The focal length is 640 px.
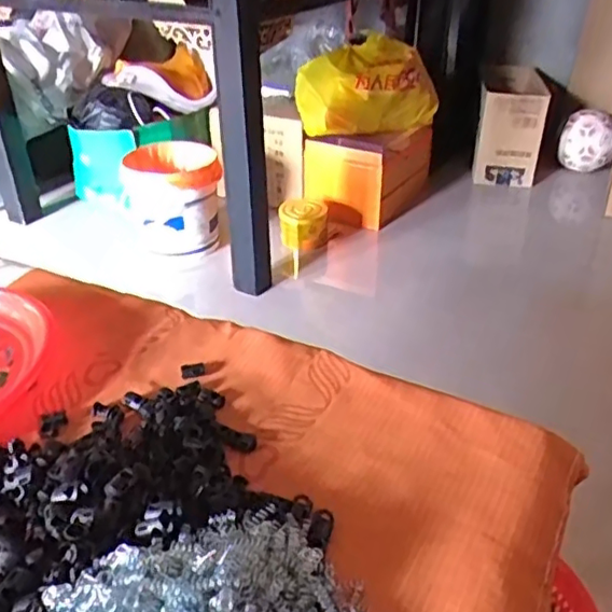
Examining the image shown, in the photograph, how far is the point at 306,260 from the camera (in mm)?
1916

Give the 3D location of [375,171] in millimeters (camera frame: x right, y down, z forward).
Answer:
(205, -395, 1889)

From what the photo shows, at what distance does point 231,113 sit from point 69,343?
35.30 inches

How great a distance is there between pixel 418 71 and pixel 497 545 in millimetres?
1621

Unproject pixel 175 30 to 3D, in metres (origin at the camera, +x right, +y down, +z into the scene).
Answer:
(-0.273, -0.573, 1.334)

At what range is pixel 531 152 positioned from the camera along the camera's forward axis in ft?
7.65

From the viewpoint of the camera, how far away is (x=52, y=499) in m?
0.39

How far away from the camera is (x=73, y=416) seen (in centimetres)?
51.6

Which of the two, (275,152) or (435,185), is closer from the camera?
(275,152)

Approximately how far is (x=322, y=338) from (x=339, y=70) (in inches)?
33.72

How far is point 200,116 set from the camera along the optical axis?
1928 millimetres

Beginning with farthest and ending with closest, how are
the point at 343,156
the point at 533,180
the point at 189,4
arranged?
1. the point at 533,180
2. the point at 343,156
3. the point at 189,4

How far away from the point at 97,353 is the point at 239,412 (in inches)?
6.14

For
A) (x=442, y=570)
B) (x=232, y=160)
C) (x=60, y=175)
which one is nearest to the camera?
(x=442, y=570)

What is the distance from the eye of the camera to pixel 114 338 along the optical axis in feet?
1.94

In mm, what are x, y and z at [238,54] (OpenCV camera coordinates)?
(-134, -500, 1274)

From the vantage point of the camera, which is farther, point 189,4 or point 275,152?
point 275,152

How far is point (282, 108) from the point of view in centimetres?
196.4

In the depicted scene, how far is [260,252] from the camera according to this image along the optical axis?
5.064 ft

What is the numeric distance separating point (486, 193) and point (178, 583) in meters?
2.05

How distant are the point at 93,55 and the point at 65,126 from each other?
26.0 cm

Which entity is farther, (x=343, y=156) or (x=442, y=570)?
(x=343, y=156)

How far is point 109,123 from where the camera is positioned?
1.86 m
